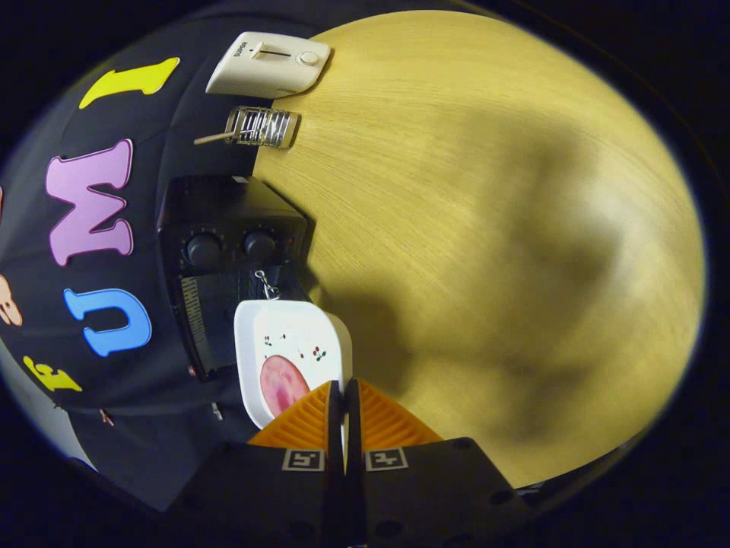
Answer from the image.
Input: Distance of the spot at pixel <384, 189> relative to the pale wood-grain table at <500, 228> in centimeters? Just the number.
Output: 12.4
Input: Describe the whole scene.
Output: A wide-angle view shows a pale wood-grain table with a white toaster, a small wire rack and a black oven-like appliance with two knobs along its left side. A white tray holding a pink oval item is near the tips of the gripper's orange fingers. Behind them is a black cloth with colourful cut-out letters on it.
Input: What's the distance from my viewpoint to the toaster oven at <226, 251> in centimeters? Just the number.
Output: 24.8
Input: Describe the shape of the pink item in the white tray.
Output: It is a flat oval.
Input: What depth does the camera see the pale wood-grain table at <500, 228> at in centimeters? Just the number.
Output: 15.8
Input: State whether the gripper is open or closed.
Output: Closed, or very nearly so.
